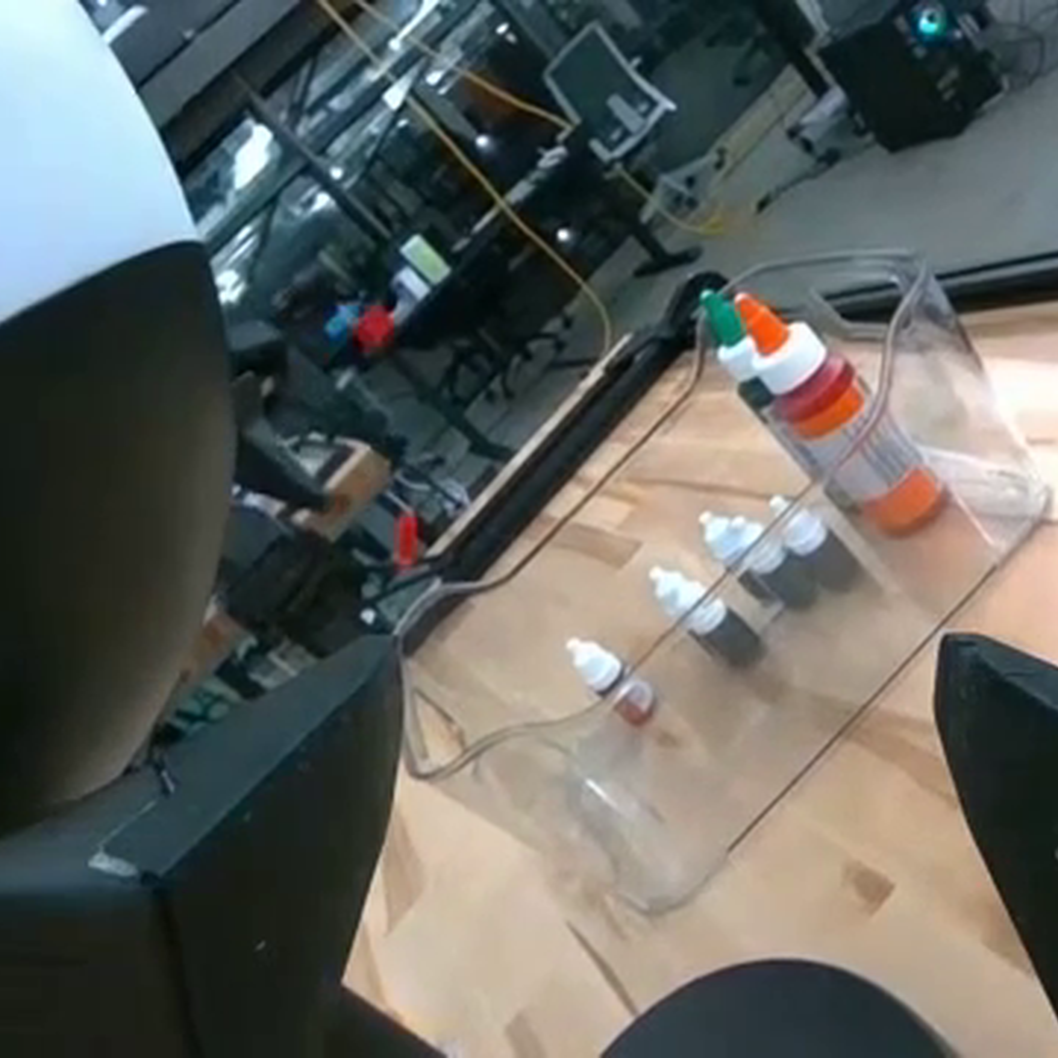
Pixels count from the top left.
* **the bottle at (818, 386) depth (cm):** 37.4
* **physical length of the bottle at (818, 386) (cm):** 11.5
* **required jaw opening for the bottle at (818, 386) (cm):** 3.1
